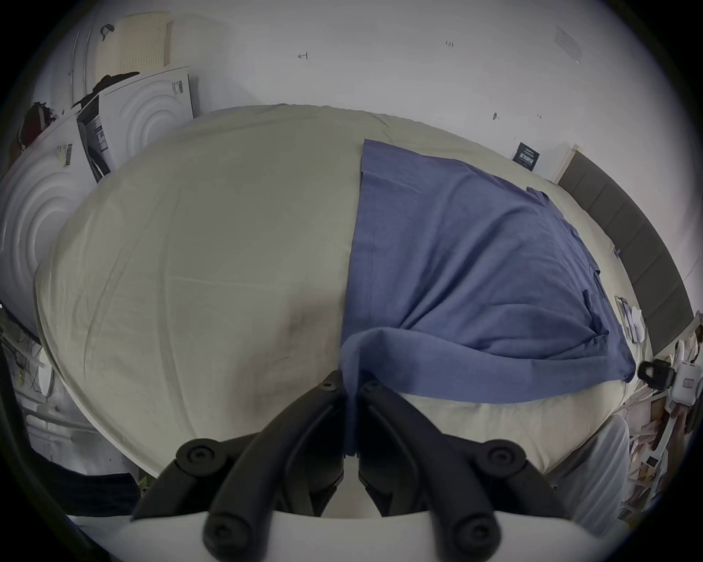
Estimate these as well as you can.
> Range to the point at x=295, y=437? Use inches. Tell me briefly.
The point at x=295, y=437 has a depth from the camera of 2.2 inches.
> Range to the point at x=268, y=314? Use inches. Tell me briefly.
The point at x=268, y=314 has a depth from the camera of 6.1 inches.
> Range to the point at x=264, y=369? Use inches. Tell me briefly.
The point at x=264, y=369 has a depth from the camera of 5.2 inches.
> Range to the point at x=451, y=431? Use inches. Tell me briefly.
The point at x=451, y=431 has a depth from the camera of 5.0 inches.
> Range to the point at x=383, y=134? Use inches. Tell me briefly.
The point at x=383, y=134 has a depth from the camera of 17.4 inches.
